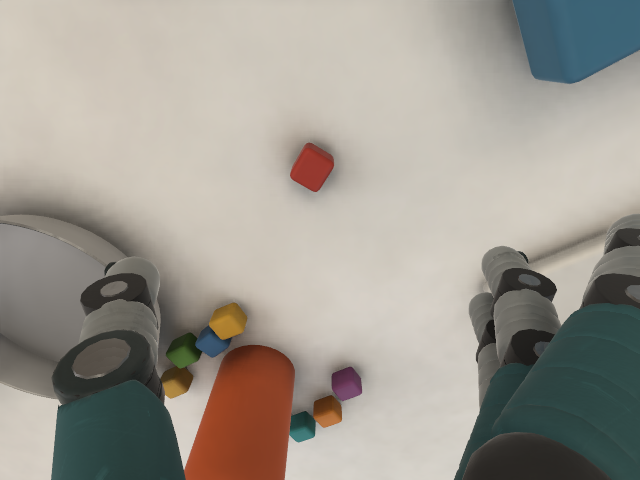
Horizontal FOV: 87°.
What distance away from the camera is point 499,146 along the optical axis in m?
0.243

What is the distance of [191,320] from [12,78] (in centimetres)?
22.7

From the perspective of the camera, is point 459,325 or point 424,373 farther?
point 424,373

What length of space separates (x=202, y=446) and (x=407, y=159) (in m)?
0.268

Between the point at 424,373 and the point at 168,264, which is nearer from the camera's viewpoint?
the point at 168,264

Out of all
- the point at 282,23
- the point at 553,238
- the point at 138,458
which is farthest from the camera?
the point at 553,238

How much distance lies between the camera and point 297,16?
0.680 ft

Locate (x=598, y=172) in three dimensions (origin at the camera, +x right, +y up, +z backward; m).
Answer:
(0.206, 0.050, -0.251)

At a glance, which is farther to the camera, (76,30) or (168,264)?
(168,264)

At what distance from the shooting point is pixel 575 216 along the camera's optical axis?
10.56 inches

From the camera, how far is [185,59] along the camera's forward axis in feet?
0.721

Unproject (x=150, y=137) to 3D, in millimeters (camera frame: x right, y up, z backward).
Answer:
(-122, 74, -245)

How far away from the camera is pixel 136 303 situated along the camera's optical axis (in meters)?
0.114

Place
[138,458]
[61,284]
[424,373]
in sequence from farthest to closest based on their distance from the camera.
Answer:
1. [424,373]
2. [61,284]
3. [138,458]

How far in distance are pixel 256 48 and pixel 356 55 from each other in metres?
0.064

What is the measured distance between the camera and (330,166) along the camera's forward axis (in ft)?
0.756

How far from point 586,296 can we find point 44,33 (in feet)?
1.006

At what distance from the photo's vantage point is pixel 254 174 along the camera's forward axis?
0.841 ft

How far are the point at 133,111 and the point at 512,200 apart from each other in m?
0.286

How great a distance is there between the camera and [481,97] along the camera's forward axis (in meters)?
0.228

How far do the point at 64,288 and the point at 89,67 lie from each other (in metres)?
0.195

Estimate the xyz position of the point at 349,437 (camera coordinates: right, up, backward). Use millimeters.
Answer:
(36, -243, -416)

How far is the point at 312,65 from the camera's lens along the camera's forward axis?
0.722ft
